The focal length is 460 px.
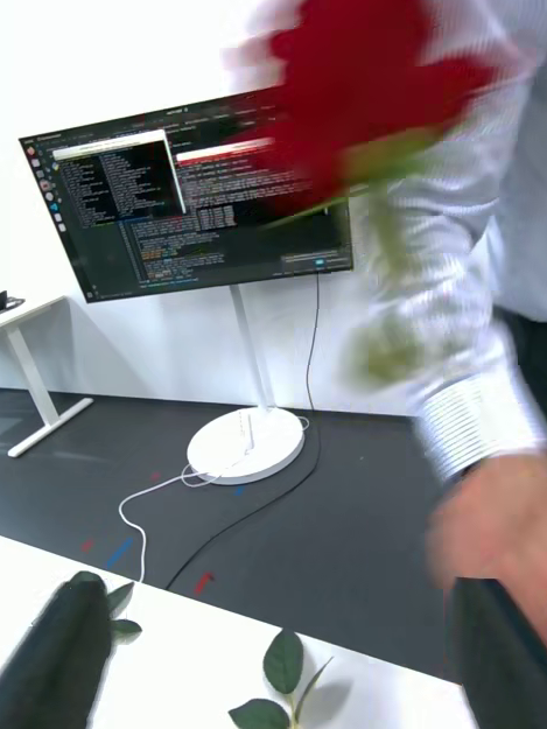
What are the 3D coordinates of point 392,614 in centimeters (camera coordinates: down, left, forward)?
(69.6, -33.1, 126.7)

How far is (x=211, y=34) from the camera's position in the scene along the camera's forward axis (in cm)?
155.4

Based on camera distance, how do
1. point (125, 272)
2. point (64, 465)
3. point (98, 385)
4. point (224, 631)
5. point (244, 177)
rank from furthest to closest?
point (98, 385)
point (64, 465)
point (125, 272)
point (244, 177)
point (224, 631)

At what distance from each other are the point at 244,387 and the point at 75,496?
0.932m

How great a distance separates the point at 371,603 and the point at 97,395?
2186mm

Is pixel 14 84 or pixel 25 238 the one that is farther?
pixel 25 238

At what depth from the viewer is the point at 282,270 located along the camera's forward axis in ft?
5.722

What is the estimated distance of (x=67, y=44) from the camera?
5.782ft

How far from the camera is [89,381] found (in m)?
2.867

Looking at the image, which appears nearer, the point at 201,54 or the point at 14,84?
the point at 201,54

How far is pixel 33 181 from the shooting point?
2.199 metres

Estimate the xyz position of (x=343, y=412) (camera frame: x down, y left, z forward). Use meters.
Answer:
(0.229, -0.335, 2.203)

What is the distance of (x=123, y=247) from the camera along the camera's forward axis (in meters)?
1.759

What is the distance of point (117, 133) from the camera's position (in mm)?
1546

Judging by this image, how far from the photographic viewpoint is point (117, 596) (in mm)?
572

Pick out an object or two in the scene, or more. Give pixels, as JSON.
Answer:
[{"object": "red rose", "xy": [351, 91]}]

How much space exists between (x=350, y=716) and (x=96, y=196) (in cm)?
172.1

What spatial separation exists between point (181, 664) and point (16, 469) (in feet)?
7.311
